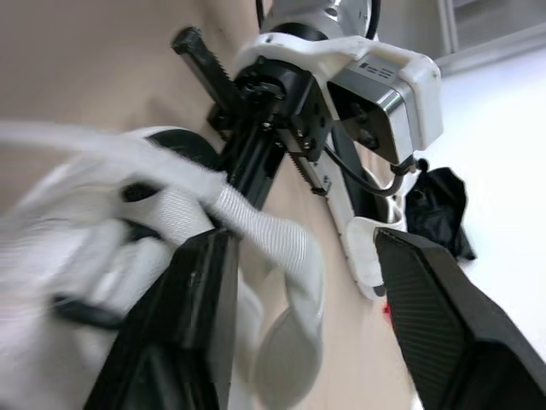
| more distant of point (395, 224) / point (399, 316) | point (395, 224) |
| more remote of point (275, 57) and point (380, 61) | point (275, 57) |
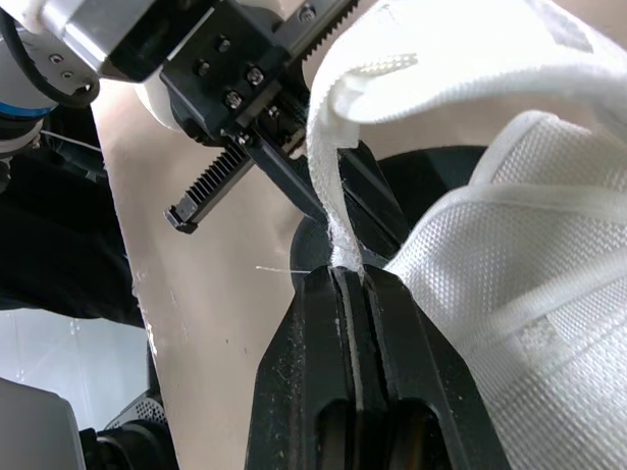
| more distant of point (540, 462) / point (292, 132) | point (292, 132) |
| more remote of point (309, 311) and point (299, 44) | point (299, 44) |
